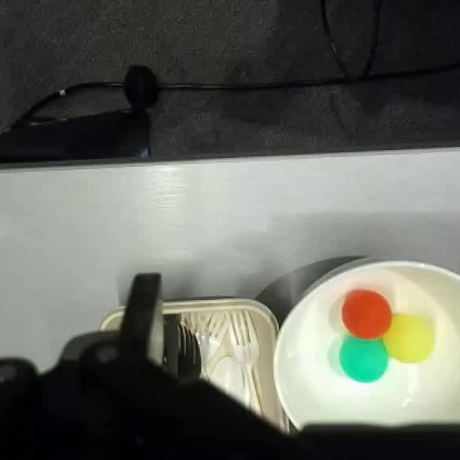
Does the yellow ball seen at (411, 331) measure under 7.5 cm across? Write 1 for yes and 0 for no.
1
Given the green ball seen at (365, 353), is the bowl seen at (449, 389) left or right of it in the image?
right
Is the green ball seen at (365, 353) too wide to fit between the fingers when they open to 2 cm? Write 1 for yes and 0 for no.
1
To move the yellow ball seen at (411, 331) onto the spot where the green ball seen at (365, 353) is, which way and how far in camera left/right, up/down and forward/back? Report lengths in centimeters.
3.6 cm to the left, 2.0 cm down and 0.7 cm forward
